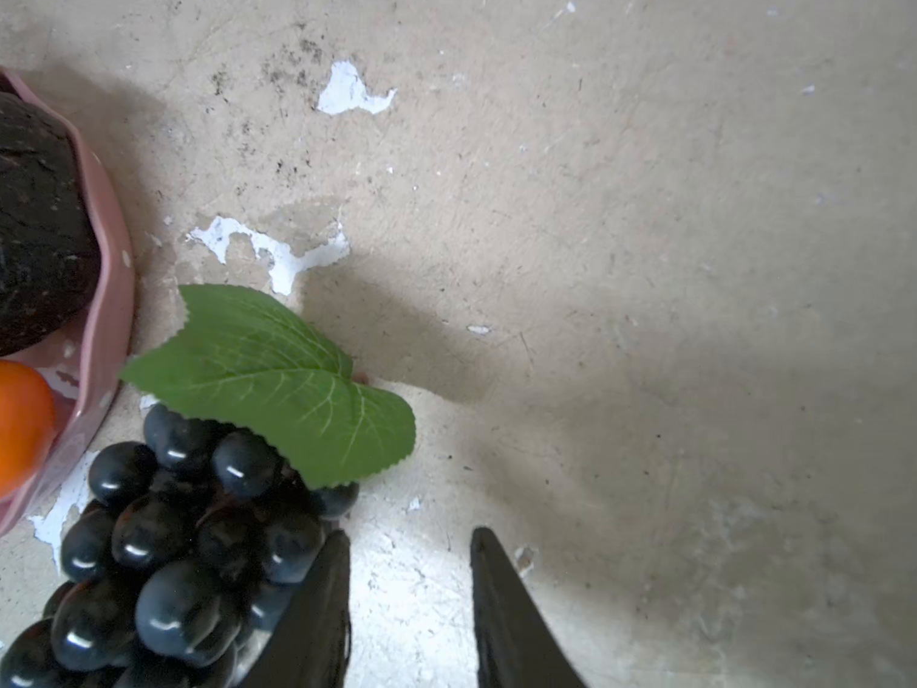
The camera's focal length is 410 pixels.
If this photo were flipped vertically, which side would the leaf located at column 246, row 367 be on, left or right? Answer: Left.
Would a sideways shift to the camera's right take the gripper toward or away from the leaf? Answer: Away from.
